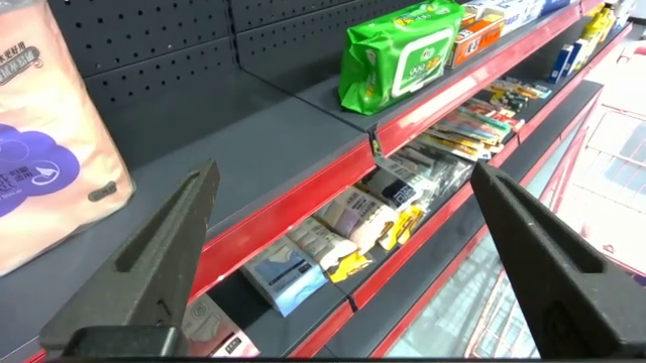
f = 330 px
Input: For this image, determine the depth of the pink-white toilet paper pack at (50, 151). (in centimetres)
Output: 26.3 cm.
Input: Tell me how far into the scene the surface at (444, 292) sits, measured from the camera. (in centimetres)
Output: Around 123.5 cm.
Input: Which is farther out, the surface at (397, 240) or the surface at (219, 59)?
Output: The surface at (397, 240), it's more distant.
Input: Is the surface at (65, 269) nearer than 70 cm to the camera or not? Return a boolean.
Output: True
Input: What's the depth of the surface at (412, 68) in this frame? (in centimetres)
Output: About 43.1 cm from the camera.
Input: Straight-line distance, the surface at (444, 292) to the pink-white toilet paper pack at (50, 151)? (in centimetres)
Output: Around 125.5 cm, point to point.
Input: please estimate depth for the surface at (307, 191)
(in centimetres)
Output: It's about 36.9 cm away.
Input: Work out how far the surface at (544, 77) is from the camera's viewpoint. (in centimetres)
Output: Roughly 140.6 cm.
